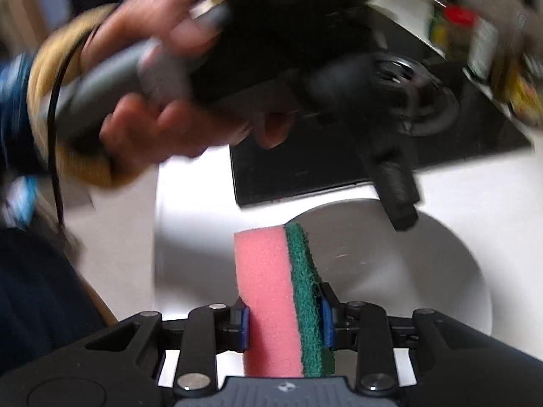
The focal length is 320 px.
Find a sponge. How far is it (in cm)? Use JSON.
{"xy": [277, 277], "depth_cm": 11.7}
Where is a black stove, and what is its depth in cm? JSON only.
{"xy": [316, 159], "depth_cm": 34.0}
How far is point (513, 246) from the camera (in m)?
0.257
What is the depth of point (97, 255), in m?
1.233
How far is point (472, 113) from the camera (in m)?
0.375
